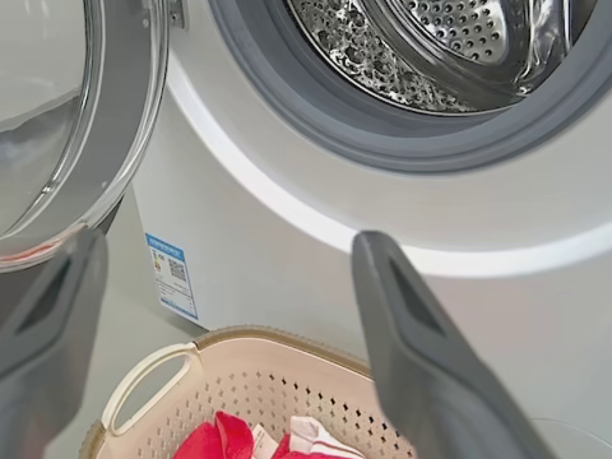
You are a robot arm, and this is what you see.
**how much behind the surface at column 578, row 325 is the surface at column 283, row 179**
0.100 metres

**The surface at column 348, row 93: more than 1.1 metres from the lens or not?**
no

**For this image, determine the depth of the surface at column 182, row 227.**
0.647 metres

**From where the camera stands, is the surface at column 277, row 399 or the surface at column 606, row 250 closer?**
the surface at column 606, row 250

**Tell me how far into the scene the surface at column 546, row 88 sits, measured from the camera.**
0.406 metres

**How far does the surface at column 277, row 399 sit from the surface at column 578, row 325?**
0.258 metres

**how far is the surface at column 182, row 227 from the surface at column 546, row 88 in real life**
0.374 metres

